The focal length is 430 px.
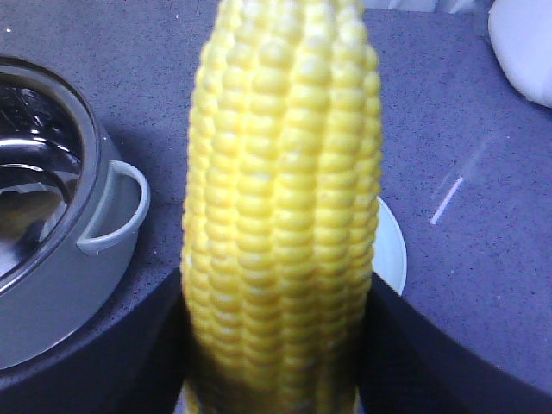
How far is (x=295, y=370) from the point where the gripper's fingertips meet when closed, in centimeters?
3.0

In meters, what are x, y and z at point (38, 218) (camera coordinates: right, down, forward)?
(-0.224, 0.026, 0.412)

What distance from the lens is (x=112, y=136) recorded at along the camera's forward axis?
0.499 metres

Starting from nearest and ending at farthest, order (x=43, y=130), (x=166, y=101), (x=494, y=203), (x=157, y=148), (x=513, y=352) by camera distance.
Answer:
(x=513, y=352)
(x=43, y=130)
(x=494, y=203)
(x=157, y=148)
(x=166, y=101)

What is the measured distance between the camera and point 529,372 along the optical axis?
0.367 meters

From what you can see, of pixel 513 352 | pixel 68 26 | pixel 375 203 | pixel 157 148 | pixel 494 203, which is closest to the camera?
pixel 375 203

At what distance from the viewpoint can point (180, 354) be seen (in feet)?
0.243

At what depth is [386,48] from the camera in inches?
22.90

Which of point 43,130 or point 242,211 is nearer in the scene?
point 242,211

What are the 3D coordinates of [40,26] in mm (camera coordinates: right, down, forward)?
(-329, -234, 611)

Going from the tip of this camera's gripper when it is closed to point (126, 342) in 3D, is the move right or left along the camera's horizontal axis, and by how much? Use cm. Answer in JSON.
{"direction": "left", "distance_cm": 2.7}

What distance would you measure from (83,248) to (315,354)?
26.0 centimetres

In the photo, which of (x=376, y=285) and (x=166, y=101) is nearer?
(x=376, y=285)

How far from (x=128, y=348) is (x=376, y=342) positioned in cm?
4.5

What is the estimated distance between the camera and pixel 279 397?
0.093 m

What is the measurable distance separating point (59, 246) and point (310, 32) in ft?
0.885

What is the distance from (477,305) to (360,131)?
373 millimetres

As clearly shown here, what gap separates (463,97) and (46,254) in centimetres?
48.5

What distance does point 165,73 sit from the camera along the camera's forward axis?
1.828 ft

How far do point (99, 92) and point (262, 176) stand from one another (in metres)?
0.518

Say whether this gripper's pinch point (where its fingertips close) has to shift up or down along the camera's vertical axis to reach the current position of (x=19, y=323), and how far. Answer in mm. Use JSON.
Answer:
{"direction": "down", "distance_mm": 64}

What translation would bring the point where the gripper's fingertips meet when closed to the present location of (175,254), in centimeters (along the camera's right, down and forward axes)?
(-9.7, 3.2, 30.2)

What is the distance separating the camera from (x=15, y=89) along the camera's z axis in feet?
1.254

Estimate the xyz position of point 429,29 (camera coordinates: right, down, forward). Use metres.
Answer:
(0.217, -0.226, 0.601)

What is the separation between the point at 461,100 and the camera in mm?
530

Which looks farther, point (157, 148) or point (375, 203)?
point (157, 148)

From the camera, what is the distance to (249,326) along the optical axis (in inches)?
3.49
